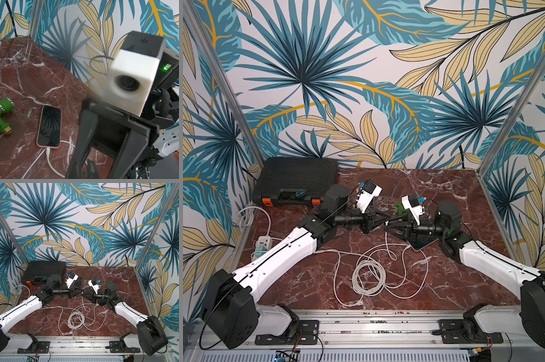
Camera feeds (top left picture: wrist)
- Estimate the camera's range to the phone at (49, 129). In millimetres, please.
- Around 386 millimetres.
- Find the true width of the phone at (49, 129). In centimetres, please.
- About 7.5 centimetres across.
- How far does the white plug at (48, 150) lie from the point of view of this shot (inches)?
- The white plug at (48, 150) sits about 13.5 inches away.
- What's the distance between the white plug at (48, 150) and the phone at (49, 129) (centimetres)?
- About 6.8 centimetres.
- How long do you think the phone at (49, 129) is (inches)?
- Looks like 5.9 inches.
